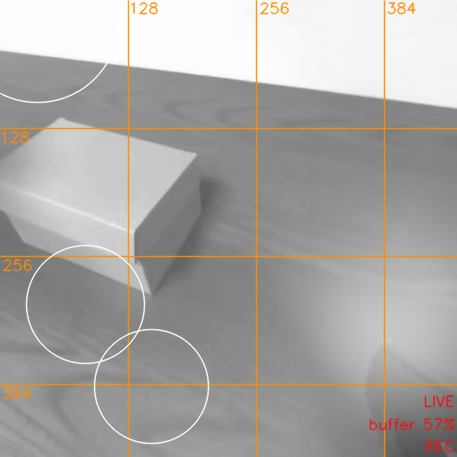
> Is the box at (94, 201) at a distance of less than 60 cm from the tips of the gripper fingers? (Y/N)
Y
